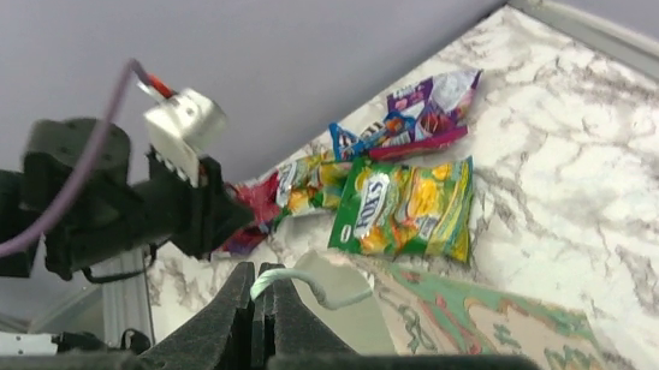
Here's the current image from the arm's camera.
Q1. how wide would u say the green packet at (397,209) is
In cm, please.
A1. Something like 16 centimetres.

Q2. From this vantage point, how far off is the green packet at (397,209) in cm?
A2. Estimated at 55 centimetres.

